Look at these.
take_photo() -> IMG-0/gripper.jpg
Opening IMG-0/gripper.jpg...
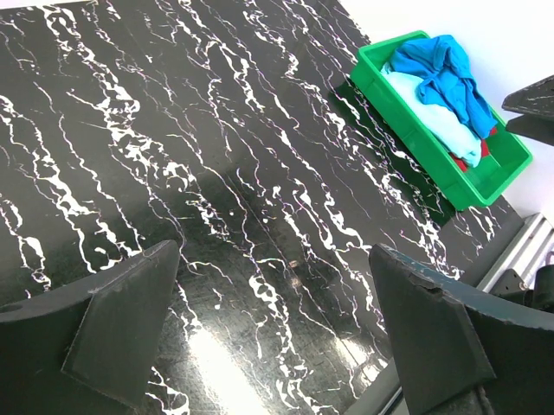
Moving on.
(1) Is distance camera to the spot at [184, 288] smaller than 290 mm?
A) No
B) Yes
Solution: A
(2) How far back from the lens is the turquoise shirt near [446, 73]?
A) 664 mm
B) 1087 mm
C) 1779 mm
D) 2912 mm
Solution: A
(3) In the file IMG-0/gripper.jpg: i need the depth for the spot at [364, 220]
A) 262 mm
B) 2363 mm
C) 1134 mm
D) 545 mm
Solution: D
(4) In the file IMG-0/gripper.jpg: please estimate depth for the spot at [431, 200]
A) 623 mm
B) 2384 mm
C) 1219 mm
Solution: A
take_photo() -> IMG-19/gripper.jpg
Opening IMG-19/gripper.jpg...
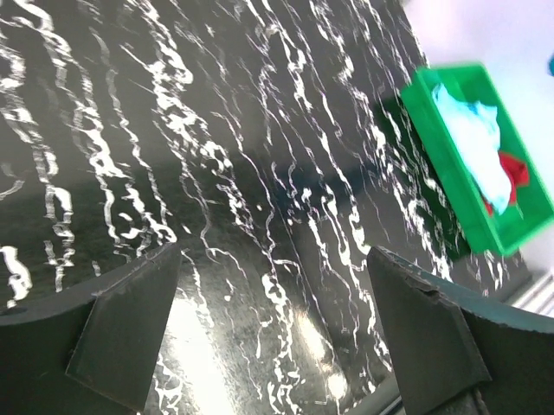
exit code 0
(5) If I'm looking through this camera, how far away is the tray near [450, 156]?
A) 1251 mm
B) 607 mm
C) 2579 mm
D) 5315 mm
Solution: B
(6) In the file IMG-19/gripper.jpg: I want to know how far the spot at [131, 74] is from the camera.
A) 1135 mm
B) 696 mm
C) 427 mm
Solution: C
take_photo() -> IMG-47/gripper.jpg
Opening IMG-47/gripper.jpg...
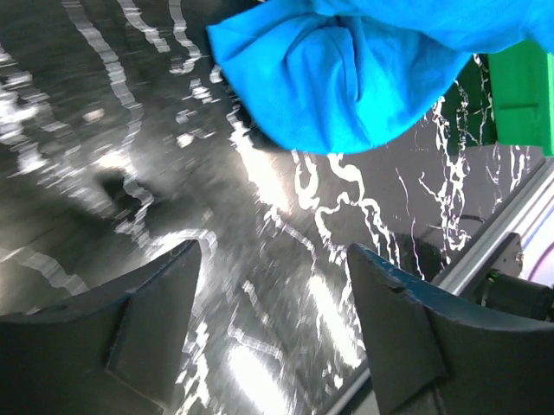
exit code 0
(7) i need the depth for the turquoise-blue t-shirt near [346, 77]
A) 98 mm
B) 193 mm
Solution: B
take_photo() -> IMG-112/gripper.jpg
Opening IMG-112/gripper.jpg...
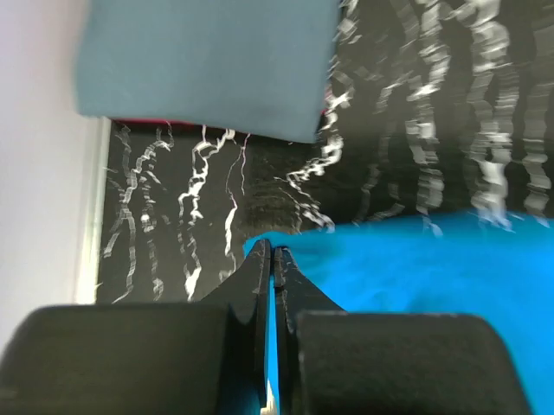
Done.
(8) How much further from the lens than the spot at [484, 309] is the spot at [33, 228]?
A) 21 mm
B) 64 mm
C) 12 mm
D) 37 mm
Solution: B
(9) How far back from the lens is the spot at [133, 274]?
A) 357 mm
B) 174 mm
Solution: A
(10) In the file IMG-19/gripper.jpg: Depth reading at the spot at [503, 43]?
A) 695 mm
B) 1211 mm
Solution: A
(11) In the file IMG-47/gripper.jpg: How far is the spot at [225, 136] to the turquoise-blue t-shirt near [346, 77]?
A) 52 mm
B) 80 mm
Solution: B
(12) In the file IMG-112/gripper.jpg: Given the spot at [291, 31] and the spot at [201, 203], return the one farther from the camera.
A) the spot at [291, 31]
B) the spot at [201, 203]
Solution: B
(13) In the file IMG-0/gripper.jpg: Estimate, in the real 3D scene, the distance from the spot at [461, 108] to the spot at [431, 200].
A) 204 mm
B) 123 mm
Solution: A
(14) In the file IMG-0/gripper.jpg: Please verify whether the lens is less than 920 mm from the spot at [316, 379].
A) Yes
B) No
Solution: A
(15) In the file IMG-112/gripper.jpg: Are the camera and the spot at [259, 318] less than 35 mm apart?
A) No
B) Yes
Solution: A
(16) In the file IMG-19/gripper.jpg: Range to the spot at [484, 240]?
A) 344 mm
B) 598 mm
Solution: B
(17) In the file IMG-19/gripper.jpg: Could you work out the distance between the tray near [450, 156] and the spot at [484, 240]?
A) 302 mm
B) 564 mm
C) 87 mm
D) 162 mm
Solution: D
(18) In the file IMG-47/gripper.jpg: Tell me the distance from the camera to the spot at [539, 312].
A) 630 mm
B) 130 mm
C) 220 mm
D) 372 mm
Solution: D
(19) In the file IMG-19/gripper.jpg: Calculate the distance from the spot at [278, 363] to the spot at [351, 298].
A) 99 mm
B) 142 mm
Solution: B
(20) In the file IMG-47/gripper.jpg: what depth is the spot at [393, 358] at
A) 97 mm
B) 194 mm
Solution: A
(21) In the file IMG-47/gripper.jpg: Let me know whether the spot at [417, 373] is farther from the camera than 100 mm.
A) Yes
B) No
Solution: B
